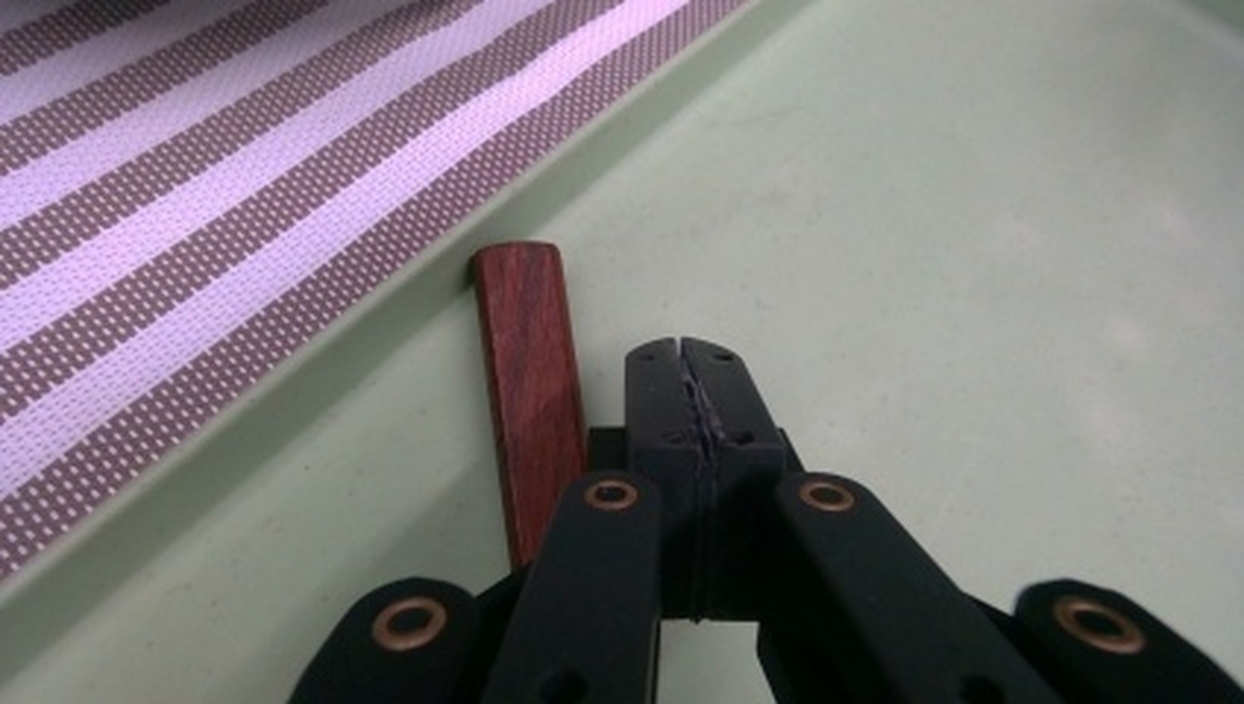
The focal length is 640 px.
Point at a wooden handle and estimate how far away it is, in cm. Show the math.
Pixel: (520, 286)
Opposite edges: (493, 406), (578, 395)
Apparent size = √((578 - 493)² + (406 - 395)²) = 86 px
Physical size ≈ 1.5 cm
Distance = focal length × physical size / apparent size = 640 × 1.5 / 86 = 11.2 cm
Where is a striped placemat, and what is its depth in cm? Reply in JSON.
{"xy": [256, 142], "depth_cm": 13.4}
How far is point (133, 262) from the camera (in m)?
0.119
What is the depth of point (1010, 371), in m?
0.138
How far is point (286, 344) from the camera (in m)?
0.118
